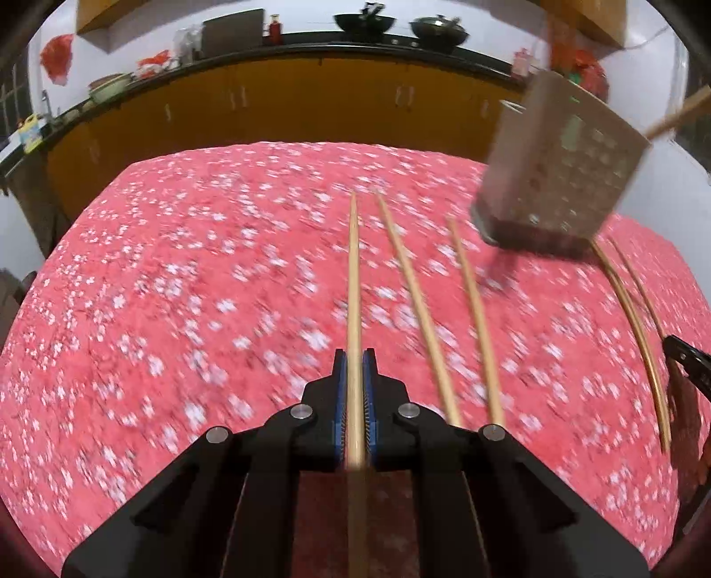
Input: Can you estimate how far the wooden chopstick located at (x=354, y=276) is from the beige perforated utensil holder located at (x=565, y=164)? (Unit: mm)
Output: About 169mm
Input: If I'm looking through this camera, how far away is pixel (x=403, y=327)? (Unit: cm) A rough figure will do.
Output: About 15cm
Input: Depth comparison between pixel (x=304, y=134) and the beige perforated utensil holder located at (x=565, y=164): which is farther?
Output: Pixel (x=304, y=134)
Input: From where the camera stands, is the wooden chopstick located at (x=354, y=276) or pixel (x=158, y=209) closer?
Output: The wooden chopstick located at (x=354, y=276)
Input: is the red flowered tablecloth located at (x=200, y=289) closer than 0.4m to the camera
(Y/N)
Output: Y
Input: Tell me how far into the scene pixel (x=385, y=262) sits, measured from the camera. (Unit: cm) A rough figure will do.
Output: About 18cm
